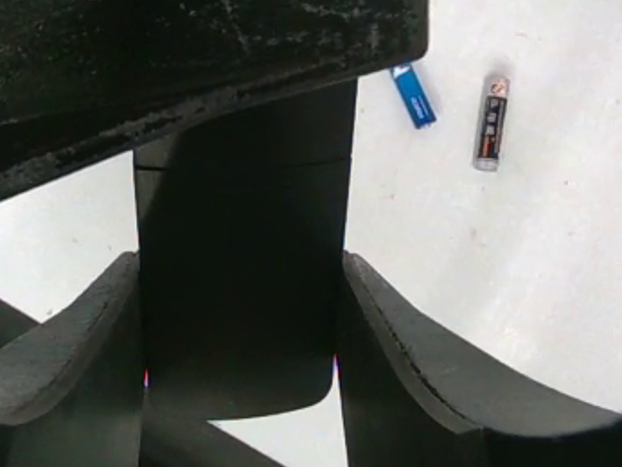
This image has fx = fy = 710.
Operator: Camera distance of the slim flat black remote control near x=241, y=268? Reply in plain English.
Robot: 0.13 m, roughly.
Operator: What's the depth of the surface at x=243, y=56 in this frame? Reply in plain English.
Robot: About 0.09 m from the camera.
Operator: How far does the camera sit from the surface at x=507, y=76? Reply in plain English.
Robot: Looks like 0.33 m.
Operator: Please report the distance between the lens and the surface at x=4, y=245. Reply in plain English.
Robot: Somewhere near 0.34 m.
